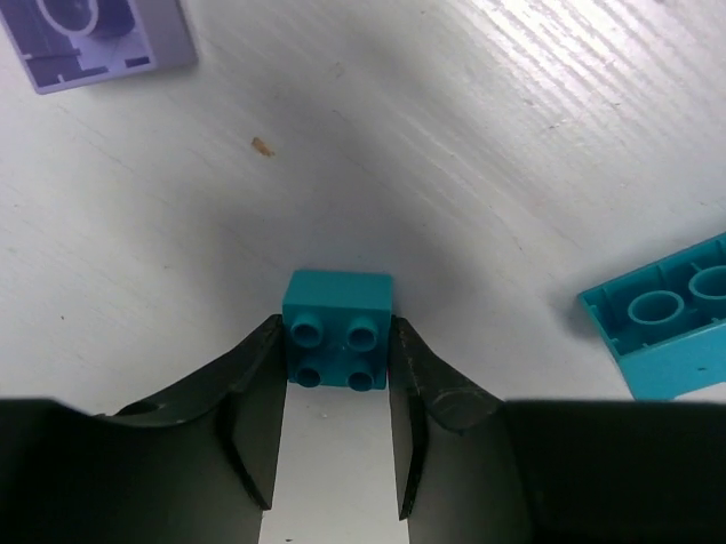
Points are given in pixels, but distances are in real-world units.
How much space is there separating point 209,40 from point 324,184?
0.154 ft

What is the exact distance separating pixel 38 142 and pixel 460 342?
0.15 metres

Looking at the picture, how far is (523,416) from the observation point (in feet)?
0.12

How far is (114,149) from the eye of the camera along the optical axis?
0.13 metres

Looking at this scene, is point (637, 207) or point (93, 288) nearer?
point (637, 207)

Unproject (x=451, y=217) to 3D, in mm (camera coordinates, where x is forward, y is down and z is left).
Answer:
(132, -16, -26)

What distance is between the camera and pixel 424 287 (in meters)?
0.14

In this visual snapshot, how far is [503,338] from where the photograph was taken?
15.1 centimetres

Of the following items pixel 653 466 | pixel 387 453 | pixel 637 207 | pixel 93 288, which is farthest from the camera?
pixel 387 453

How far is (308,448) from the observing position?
187 millimetres

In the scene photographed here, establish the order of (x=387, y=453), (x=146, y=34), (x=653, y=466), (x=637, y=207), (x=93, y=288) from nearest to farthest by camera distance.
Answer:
(x=653, y=466), (x=146, y=34), (x=637, y=207), (x=93, y=288), (x=387, y=453)

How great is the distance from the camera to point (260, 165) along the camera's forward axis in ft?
0.42

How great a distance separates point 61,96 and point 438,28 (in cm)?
10.5

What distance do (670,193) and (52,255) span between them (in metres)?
0.19

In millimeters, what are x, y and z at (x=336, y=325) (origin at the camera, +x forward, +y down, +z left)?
(132, 16, 8)

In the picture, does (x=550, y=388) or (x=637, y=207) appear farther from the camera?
(x=550, y=388)

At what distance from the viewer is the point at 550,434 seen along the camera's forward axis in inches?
1.34

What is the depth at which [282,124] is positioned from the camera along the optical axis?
0.403ft

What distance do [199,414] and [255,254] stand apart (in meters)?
0.08

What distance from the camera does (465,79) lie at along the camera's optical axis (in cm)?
11.4

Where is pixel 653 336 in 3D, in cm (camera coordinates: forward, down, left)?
(11.7, 1.7, -7.6)

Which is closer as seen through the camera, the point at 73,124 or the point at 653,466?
the point at 653,466

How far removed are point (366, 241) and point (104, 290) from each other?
0.10 metres
